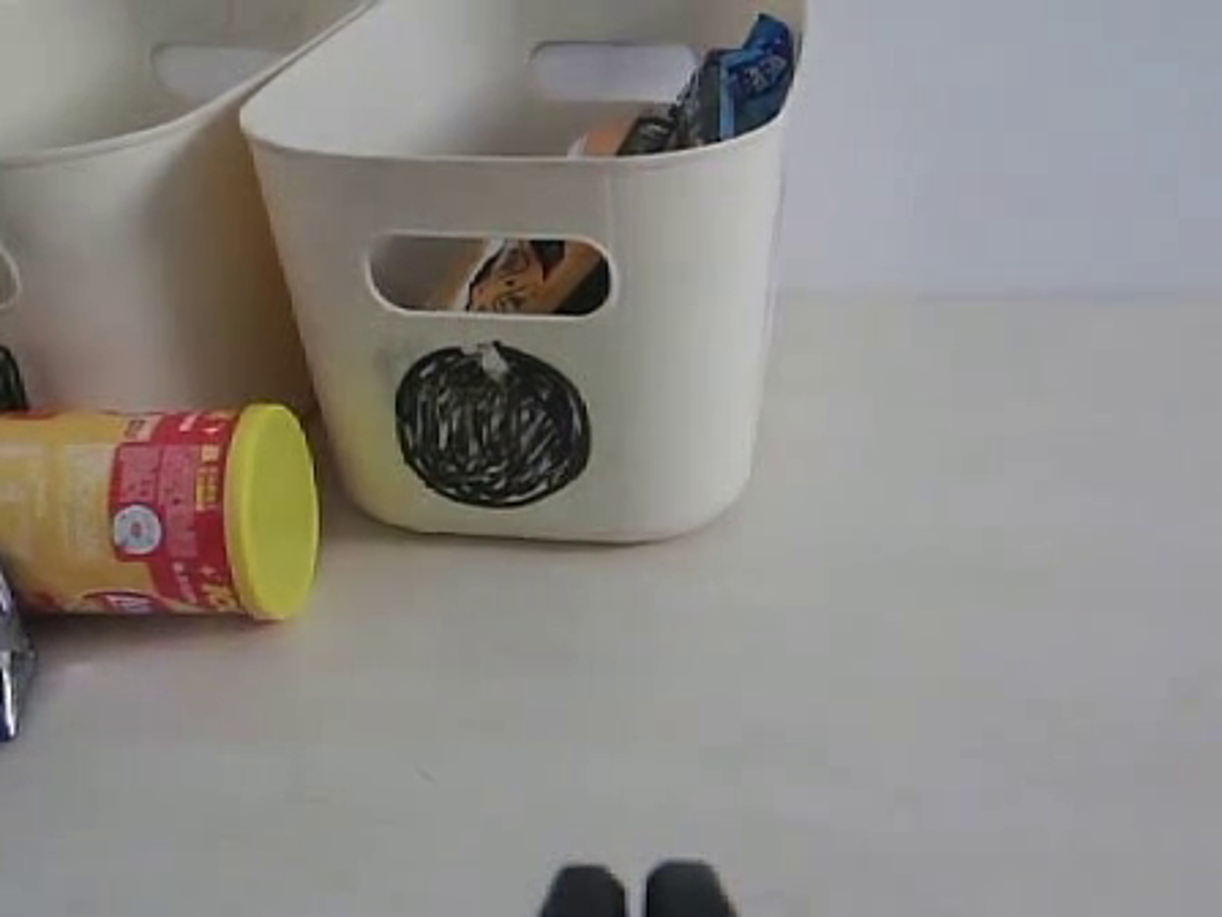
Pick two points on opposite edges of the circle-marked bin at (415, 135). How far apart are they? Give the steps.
Real size ≈ 16.1 cm
Edge pixels: (287, 271), (773, 271)
Size in the image = 773 - 287 = 486 px
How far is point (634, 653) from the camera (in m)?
0.435
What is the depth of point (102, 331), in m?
0.452
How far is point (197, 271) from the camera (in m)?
0.466
